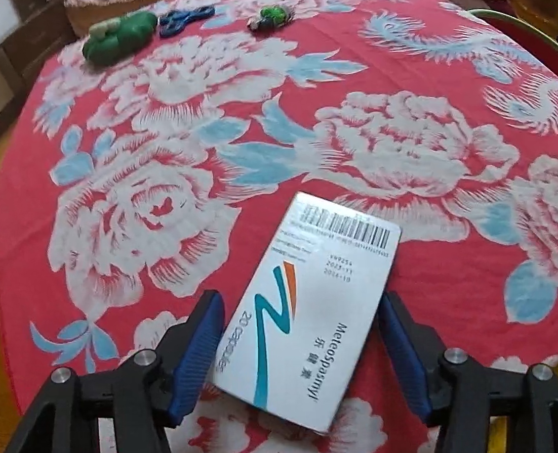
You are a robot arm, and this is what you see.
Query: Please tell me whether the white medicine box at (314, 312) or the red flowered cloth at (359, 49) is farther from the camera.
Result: red flowered cloth
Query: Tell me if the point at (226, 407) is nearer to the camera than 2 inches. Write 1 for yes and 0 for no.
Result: 0
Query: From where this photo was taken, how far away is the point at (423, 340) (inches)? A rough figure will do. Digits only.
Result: 3
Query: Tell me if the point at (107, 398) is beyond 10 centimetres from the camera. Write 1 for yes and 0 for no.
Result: 0
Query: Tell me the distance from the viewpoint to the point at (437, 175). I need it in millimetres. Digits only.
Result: 156
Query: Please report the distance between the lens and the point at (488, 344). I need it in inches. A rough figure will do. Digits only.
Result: 4
